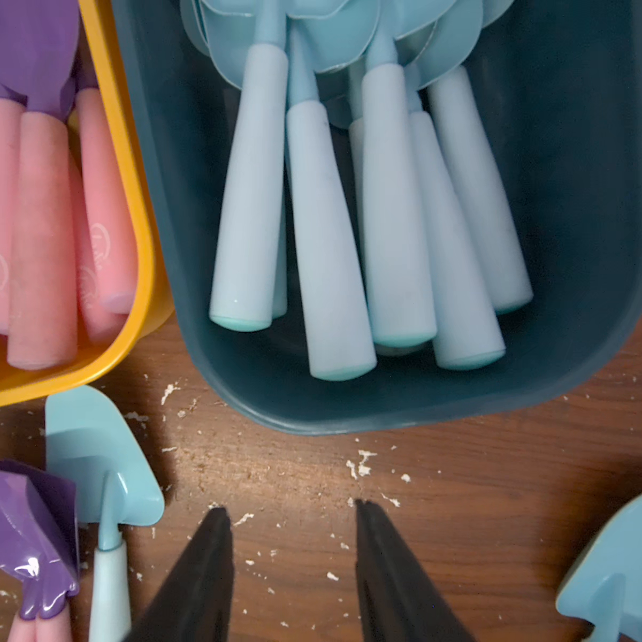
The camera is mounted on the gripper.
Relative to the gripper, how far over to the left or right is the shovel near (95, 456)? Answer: 10.7 cm left.
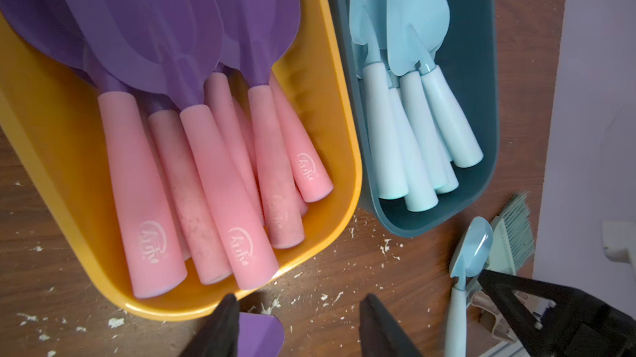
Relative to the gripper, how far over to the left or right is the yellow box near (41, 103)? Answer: 12.7 cm left.
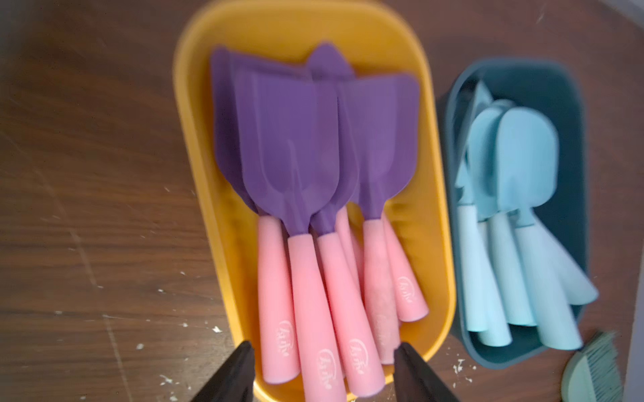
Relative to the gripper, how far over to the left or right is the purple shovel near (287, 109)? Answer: 2.3 cm left.
